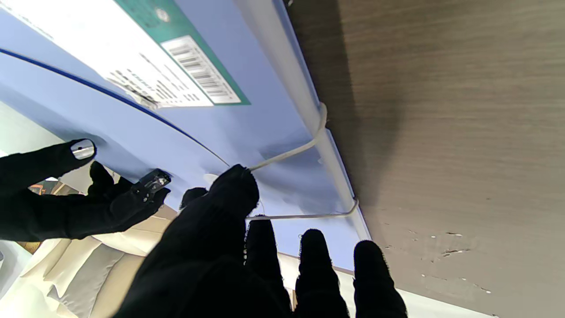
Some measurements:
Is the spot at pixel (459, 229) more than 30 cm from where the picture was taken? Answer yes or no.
no
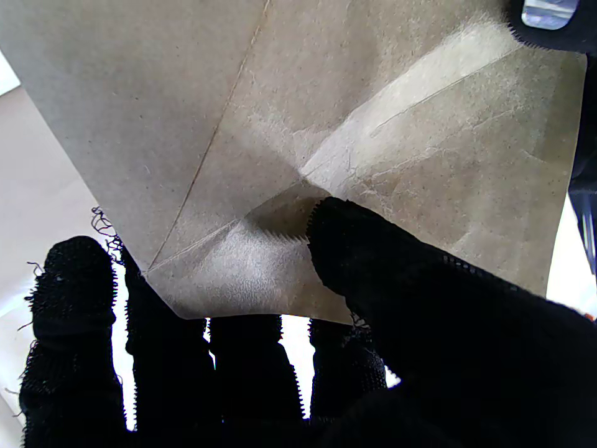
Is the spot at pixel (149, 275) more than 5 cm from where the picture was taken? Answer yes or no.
yes
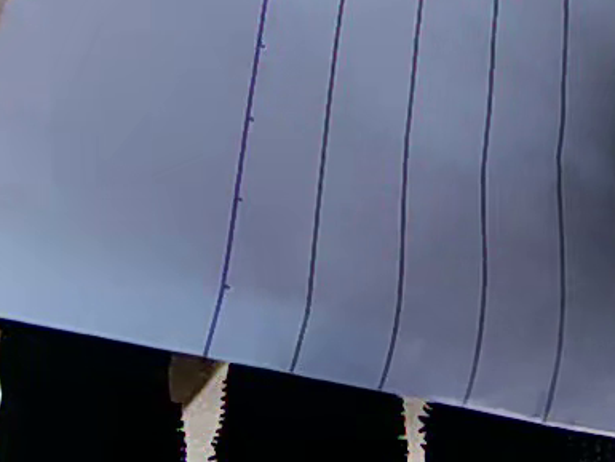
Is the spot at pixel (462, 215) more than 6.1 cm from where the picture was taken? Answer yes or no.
yes
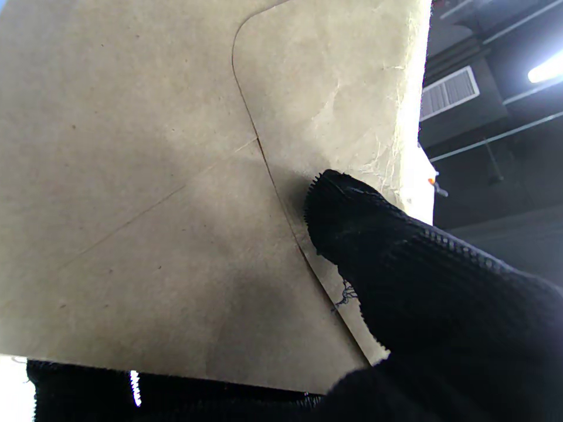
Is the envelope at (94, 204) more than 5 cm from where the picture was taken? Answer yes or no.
yes
